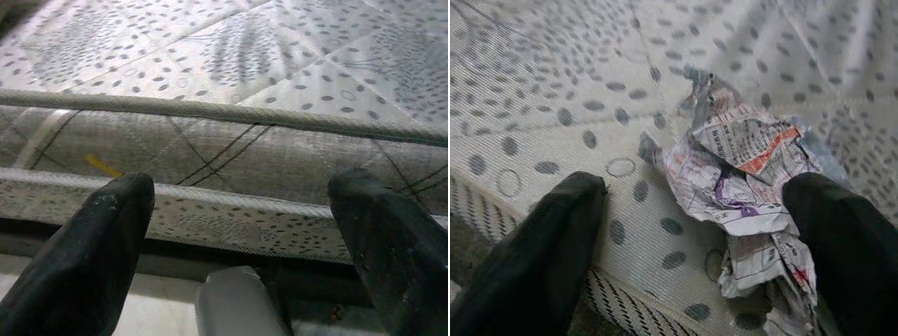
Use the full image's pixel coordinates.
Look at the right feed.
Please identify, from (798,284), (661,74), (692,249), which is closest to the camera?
(798,284)

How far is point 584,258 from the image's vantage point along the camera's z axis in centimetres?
7.9

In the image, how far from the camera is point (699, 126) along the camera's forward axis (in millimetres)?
106

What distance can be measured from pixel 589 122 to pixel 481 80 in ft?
0.150

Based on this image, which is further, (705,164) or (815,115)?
(815,115)

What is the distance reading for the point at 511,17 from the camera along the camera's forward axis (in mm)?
129

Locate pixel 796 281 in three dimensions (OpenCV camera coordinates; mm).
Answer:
(30, 28, 70)

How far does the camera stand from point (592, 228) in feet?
0.283

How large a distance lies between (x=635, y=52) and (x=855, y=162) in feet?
0.366

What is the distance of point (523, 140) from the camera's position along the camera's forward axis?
10.3cm

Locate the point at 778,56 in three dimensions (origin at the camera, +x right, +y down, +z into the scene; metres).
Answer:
(0.055, -0.058, 0.148)

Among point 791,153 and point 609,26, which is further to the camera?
point 609,26

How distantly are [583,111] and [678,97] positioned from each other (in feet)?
0.133

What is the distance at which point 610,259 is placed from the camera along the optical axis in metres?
0.090

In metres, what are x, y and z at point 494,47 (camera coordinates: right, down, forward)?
(-0.076, -0.050, 0.120)

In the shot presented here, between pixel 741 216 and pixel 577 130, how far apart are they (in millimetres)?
68

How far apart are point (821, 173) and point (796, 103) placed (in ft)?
0.135

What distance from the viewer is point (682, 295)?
0.085 metres

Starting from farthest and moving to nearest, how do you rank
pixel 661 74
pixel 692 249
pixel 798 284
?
pixel 661 74 → pixel 692 249 → pixel 798 284

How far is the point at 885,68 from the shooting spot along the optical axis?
160 mm

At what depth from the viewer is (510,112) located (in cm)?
10.7

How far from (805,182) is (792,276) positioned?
0.112 feet

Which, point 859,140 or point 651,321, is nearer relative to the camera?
point 651,321
